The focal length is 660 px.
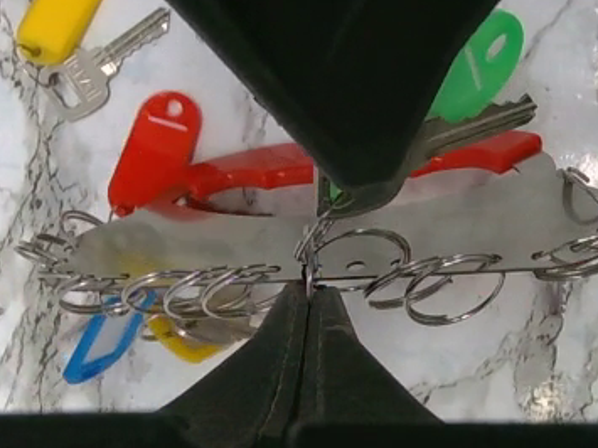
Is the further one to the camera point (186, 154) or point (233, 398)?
point (186, 154)

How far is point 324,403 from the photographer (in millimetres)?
82

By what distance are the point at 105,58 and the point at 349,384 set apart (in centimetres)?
18.8

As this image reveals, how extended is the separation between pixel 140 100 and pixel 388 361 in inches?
4.98

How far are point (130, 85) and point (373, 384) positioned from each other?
0.181 meters

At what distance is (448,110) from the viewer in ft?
0.404

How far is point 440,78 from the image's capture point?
9.8cm

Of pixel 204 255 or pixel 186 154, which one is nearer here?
pixel 204 255

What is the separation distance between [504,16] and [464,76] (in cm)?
1.4

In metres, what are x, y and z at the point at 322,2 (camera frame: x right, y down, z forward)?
(0.003, -0.026, 0.076)

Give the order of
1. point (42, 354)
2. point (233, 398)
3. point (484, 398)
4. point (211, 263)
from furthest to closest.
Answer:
1. point (42, 354)
2. point (484, 398)
3. point (211, 263)
4. point (233, 398)

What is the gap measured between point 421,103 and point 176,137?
0.145 m

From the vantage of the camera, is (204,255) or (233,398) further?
(204,255)

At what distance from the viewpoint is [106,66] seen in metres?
0.241

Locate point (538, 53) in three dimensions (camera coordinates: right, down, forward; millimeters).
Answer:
(82, -59, 221)

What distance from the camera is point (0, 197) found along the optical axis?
24.4 cm

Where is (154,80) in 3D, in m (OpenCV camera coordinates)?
(-0.052, -0.052, 0.239)

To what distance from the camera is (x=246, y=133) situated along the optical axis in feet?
0.766

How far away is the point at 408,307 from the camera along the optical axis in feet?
0.726

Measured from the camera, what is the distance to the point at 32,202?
0.795 ft

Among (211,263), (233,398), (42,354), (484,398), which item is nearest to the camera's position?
(233,398)

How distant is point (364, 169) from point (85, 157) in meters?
0.160

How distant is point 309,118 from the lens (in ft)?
0.292
